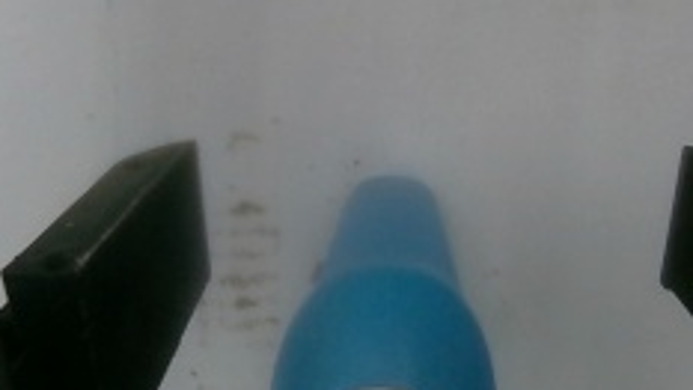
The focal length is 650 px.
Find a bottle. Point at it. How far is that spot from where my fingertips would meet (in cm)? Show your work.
Where the fingertips would meet: pixel (427, 204), depth ≈ 11.4 cm
Bottle: pixel (382, 385), depth ≈ 12.5 cm
Ahead = object depth − fingertip depth = 12.5 − 11.4 = 1.1 cm
Right of the fingertips ≈ -0.8 cm
Down from the fingertips ≈ 3.6 cm
Straight-line distance = √(ahead² + right² + down²) = √(1.1² + (-0.8)² + 3.6²) = 3.8 cm
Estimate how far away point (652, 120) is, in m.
0.290
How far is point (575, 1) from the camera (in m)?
0.286
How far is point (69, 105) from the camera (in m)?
0.300
